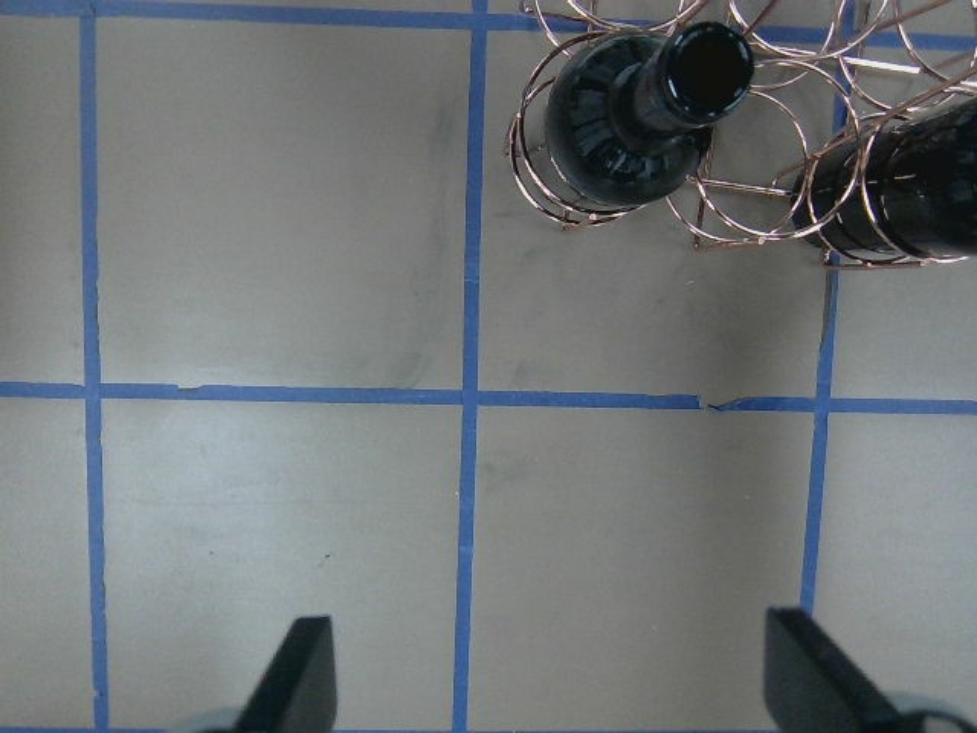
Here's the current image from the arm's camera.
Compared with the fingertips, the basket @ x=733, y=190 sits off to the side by 14.3 centimetres to the right.
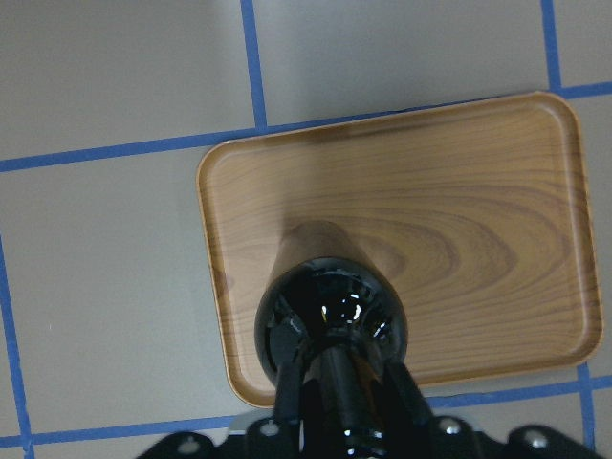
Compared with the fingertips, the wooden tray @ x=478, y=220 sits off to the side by 12.7 centimetres to the right.
